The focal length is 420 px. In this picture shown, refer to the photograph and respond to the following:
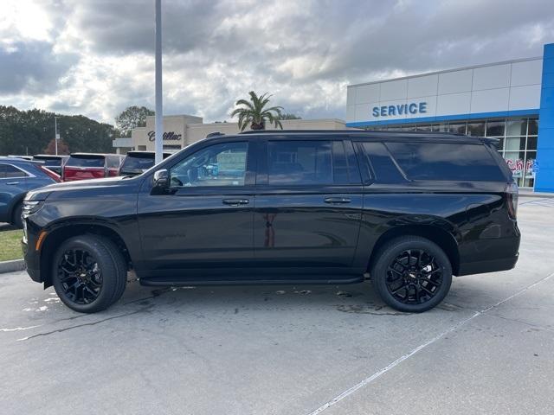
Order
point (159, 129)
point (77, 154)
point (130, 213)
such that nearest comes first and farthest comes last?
point (130, 213), point (159, 129), point (77, 154)

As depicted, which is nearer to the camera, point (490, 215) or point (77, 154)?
point (490, 215)

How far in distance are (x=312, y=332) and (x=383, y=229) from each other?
1310 mm

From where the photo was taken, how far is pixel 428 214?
4.45m

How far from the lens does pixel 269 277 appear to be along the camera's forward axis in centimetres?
446

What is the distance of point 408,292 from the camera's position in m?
4.62

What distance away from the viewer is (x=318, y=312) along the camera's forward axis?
15.0 ft

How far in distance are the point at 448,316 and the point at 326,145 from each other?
2.25m

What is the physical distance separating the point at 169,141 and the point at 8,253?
51317 millimetres

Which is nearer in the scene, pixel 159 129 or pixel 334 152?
pixel 334 152

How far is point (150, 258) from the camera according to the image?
14.3ft

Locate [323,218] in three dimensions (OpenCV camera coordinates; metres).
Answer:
(0.48, 0.11, 4.37)

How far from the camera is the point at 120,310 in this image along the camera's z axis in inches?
181

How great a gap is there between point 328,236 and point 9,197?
25.2 ft

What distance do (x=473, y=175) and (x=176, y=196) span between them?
320 cm

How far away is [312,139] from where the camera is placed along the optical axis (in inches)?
178

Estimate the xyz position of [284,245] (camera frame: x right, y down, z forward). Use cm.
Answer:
(8, 39, 438)

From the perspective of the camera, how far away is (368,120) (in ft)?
108

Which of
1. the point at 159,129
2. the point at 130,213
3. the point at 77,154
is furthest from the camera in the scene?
the point at 77,154

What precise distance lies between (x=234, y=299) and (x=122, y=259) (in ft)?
4.46

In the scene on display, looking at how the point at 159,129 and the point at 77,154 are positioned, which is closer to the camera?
the point at 159,129

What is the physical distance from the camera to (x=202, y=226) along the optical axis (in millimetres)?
4324

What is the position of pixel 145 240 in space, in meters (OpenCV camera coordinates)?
(-1.35, 0.34, 4.34)
